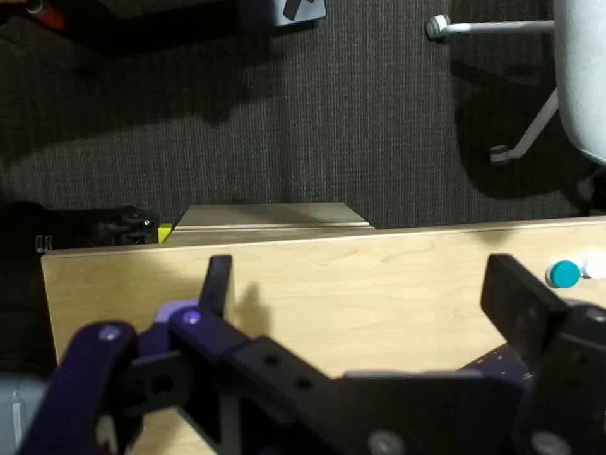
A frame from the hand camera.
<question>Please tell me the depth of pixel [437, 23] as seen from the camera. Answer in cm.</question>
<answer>114.3 centimetres</answer>
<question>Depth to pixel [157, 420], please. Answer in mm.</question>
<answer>502 millimetres</answer>
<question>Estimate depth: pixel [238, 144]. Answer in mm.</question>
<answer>1191 millimetres</answer>
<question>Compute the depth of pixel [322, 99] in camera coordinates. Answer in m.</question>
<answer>1.190 metres</answer>
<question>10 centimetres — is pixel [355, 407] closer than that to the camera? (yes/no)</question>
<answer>Yes</answer>
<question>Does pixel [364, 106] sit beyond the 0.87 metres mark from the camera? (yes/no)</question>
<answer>Yes</answer>
